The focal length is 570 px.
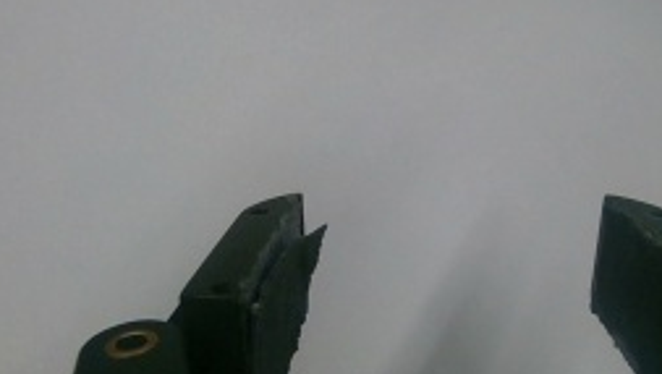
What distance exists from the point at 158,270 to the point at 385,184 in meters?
0.074

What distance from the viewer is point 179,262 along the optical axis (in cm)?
17.3

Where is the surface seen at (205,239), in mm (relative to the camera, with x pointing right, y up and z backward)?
(-37, -16, -177)

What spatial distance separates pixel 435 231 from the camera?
173 millimetres

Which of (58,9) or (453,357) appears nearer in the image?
(453,357)

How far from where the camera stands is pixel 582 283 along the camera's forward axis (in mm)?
161

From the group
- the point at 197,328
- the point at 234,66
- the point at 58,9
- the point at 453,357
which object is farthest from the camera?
the point at 58,9

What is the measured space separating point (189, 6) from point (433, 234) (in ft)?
0.461

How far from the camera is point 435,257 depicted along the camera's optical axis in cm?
16.8

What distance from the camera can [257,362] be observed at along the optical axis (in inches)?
2.93

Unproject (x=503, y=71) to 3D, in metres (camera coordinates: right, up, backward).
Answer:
(0.066, 0.044, -0.210)

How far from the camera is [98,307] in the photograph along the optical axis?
166 mm

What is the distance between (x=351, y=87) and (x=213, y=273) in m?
0.141

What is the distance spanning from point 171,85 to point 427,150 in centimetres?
9.6

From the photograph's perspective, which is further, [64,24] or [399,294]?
[64,24]

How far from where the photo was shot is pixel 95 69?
221 millimetres

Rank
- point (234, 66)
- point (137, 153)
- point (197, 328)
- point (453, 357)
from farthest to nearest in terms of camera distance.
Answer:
point (234, 66) → point (137, 153) → point (453, 357) → point (197, 328)

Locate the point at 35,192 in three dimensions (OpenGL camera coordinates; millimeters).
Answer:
(-92, -2, -191)

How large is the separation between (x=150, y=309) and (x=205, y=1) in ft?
0.438

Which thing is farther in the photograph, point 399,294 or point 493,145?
point 493,145

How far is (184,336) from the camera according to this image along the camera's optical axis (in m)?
0.073

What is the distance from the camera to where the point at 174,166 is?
0.193m

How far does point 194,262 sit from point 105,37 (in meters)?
0.109
